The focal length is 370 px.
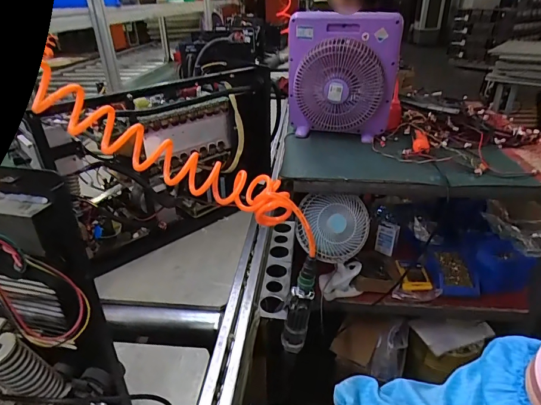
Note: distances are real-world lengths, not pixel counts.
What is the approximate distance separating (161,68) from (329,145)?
5.580ft

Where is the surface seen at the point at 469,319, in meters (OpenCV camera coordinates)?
(0.616, 0.362, 1.152)

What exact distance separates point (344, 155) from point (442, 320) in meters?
0.63

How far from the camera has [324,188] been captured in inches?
37.63

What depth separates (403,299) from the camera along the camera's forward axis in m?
1.11

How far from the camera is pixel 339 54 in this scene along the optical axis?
999 mm

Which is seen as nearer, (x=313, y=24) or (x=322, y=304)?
(x=313, y=24)

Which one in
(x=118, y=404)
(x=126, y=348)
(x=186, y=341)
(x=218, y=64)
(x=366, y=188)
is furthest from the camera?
(x=366, y=188)

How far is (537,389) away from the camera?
0.933ft

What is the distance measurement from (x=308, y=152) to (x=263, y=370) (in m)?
0.61

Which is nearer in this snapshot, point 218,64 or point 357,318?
point 218,64

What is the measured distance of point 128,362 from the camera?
1.715 ft

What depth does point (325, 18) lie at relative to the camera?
3.384 ft

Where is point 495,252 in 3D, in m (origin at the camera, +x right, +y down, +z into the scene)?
(0.678, 0.150, 1.124)

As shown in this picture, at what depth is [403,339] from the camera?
3.976ft

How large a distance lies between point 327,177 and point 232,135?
10.69 inches

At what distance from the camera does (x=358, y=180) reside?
3.024 ft

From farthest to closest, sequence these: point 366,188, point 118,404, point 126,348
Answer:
point 366,188
point 126,348
point 118,404

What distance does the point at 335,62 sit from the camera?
3.301 ft

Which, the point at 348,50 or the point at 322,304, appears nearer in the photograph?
the point at 348,50

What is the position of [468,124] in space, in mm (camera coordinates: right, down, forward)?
(603, -237, 1138)

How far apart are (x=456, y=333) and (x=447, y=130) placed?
2.137 feet

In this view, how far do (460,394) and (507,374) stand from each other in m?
0.05
